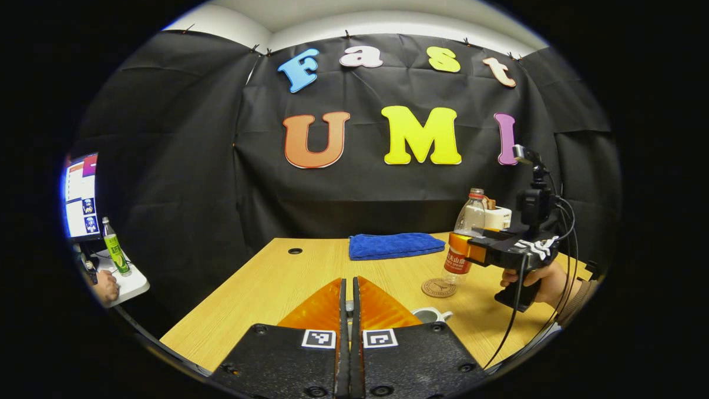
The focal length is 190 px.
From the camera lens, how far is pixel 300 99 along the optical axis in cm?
78.3

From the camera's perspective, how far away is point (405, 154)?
73.3 cm

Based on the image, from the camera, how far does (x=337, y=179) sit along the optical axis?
756 mm

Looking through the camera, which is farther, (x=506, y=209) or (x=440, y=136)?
(x=440, y=136)

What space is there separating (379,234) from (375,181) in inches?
9.94

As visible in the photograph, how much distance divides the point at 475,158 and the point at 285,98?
973mm

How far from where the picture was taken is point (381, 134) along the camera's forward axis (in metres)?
0.75

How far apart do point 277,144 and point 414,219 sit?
2.320 ft

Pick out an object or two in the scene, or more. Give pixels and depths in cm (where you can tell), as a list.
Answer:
- screen (81, 196)
- green bottle (116, 247)
- table (258, 281): 40.0 cm

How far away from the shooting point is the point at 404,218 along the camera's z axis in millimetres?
752

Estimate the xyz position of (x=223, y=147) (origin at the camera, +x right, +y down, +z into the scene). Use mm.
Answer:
(-592, -268, 671)

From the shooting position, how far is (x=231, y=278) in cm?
38.2

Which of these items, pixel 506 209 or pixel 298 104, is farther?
pixel 298 104

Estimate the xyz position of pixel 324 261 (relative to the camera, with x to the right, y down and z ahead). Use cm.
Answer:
(-9.4, 22.1, 55.8)

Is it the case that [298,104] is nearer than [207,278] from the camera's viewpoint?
No

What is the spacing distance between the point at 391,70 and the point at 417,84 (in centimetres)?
16.1

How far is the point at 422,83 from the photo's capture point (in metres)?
0.71

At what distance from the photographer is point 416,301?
340 mm
